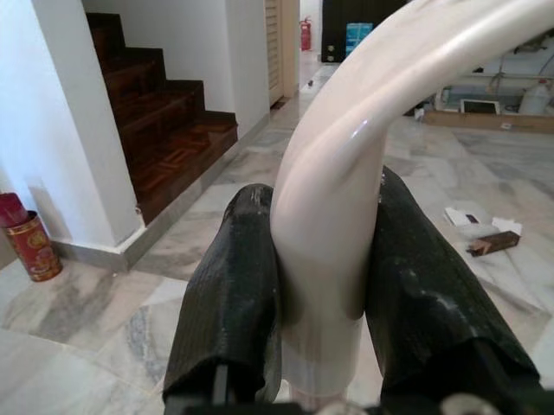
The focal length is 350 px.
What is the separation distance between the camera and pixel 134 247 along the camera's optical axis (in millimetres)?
1187

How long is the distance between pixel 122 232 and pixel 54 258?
0.251 m

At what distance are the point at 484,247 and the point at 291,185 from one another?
1323 mm

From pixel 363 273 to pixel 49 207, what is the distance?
4.241 feet

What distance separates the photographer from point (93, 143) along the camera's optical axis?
0.968 metres

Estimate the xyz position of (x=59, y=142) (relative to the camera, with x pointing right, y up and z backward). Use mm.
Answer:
(-593, 161, -954)

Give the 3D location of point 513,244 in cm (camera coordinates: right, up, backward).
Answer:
(82.1, -15.0, -121.1)

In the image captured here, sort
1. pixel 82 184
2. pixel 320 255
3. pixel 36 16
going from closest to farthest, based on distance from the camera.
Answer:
1. pixel 320 255
2. pixel 36 16
3. pixel 82 184

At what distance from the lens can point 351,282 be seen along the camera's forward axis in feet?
0.234

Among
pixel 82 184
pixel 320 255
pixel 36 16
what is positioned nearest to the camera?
pixel 320 255

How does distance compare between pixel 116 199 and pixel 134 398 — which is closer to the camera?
pixel 134 398

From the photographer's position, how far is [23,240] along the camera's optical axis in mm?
1059

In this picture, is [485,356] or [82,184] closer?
[485,356]

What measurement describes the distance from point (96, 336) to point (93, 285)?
21.8 centimetres

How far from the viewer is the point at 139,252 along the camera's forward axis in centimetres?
121.5

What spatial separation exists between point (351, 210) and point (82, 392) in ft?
3.332

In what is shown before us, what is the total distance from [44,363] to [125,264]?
0.345 m

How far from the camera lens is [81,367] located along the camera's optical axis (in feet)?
2.903

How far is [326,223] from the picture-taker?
59 mm

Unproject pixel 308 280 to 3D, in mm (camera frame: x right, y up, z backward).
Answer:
(6, -15, -66)

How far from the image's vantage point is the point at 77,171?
0.992 metres

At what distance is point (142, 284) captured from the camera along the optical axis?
112.4cm

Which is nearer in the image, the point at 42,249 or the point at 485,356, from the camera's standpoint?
the point at 485,356
